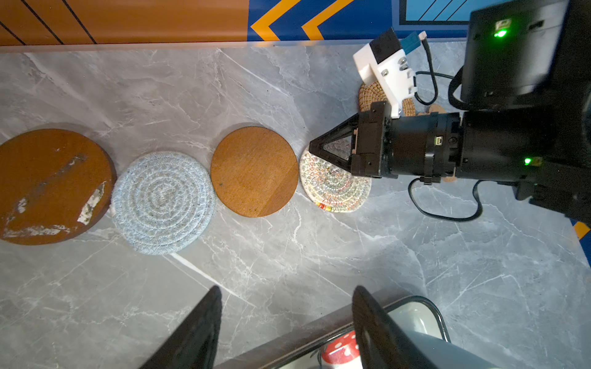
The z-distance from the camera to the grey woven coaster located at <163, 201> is 9 inches.
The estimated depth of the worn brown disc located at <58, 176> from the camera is 8 inches.
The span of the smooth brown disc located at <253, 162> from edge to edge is 4 inches.
